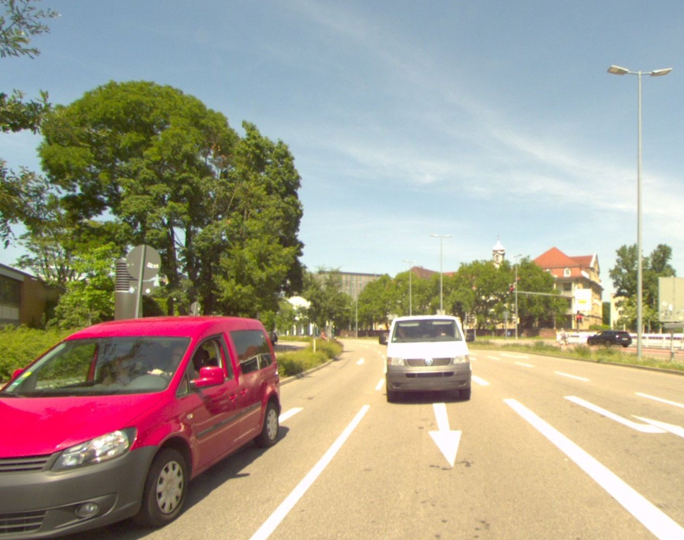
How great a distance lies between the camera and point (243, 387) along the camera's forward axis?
590cm

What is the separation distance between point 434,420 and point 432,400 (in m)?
2.57

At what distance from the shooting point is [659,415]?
7.74 metres

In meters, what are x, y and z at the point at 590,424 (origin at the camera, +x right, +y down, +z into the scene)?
(4.25, 2.61, 7.33)

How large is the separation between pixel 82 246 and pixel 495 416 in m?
37.8

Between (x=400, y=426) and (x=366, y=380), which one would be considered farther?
(x=366, y=380)

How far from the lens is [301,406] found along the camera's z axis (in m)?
11.2

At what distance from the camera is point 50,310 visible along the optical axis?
123 ft

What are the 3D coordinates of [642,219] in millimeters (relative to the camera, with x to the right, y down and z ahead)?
(12276, -2160, 18223)

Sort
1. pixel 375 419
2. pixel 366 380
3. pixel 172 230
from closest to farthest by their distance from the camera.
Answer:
1. pixel 375 419
2. pixel 366 380
3. pixel 172 230

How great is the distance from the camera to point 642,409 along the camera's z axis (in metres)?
8.35

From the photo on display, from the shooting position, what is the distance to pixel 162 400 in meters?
4.60

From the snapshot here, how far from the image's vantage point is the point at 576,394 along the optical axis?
35.6ft

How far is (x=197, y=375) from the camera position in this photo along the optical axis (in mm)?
6541

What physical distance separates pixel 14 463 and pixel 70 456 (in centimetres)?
33

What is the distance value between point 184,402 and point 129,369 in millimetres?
1427

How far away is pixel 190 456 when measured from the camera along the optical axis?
181 inches

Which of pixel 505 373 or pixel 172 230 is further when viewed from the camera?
pixel 172 230

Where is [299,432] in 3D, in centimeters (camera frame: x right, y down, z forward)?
(-68, 276, 814)

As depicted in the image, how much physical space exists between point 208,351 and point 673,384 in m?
12.6

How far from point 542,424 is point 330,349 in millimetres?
24102

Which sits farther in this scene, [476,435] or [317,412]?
[317,412]

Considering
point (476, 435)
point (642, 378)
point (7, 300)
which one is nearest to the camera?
point (476, 435)
